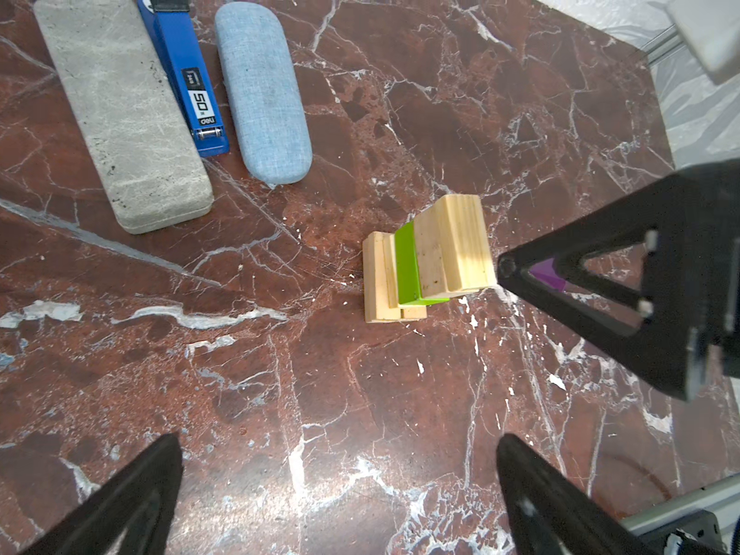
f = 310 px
<question>How far off is the blue stapler at x=188, y=81 from whoever took this picture (mm)? Return JSON.</question>
<answer>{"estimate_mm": 225}</answer>
<question>What's the distance to point x=117, y=372 from the camera position (mm)? Return JSON.</question>
<answer>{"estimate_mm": 206}</answer>
<question>Camera distance of point x=312, y=199 (mm)? Return JSON.</question>
<answer>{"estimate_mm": 297}</answer>
<question>600 mm: is point x=291, y=45 farther than that from the camera? Return JSON.</question>
<answer>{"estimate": false}</answer>
<question>I'm trying to tell which is farther from the camera, point x=419, y=349 or point x=189, y=373. Return JSON.</question>
<answer>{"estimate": "point x=419, y=349"}</answer>
<question>Looking at this photo, what's the depth of point x=234, y=191 (mm)? Return JSON.</question>
<answer>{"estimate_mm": 265}</answer>
<question>How much distance separates the camera from point x=480, y=244 (mm)? Return JSON.</question>
<answer>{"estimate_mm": 218}</answer>
